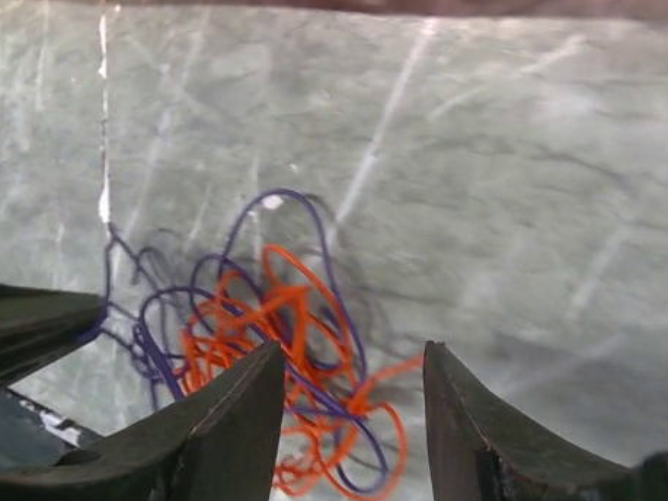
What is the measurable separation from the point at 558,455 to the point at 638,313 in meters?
0.091

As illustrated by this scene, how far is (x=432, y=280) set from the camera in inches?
6.97

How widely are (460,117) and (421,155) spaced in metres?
0.016

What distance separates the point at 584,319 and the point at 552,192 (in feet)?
0.120

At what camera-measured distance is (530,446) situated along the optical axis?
77mm

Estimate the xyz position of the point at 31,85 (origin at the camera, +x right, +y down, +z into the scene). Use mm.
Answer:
(-130, -71, 259)

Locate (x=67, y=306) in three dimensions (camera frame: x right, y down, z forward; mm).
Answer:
(-83, 18, 184)

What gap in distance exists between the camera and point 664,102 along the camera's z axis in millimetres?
137

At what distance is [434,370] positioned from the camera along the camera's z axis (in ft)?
0.410

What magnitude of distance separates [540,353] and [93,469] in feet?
0.429

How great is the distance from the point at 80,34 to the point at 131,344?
0.129 metres

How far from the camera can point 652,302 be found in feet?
0.476

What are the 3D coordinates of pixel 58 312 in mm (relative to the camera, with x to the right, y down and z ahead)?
(-84, 19, 179)

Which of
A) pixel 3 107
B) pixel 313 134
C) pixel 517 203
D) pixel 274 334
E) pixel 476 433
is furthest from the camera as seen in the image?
pixel 3 107

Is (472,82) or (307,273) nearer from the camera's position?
(472,82)

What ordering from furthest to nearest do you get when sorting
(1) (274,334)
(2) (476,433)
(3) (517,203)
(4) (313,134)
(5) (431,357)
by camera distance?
(1) (274,334)
(4) (313,134)
(3) (517,203)
(5) (431,357)
(2) (476,433)

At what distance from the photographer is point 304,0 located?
183 millimetres

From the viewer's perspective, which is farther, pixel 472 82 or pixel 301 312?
pixel 301 312

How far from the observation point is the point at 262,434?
4.77 inches

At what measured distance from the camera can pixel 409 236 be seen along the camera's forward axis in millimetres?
178

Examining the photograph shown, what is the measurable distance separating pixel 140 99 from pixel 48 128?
0.193 ft

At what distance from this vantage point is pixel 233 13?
0.198 metres

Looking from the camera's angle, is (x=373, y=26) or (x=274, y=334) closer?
(x=373, y=26)
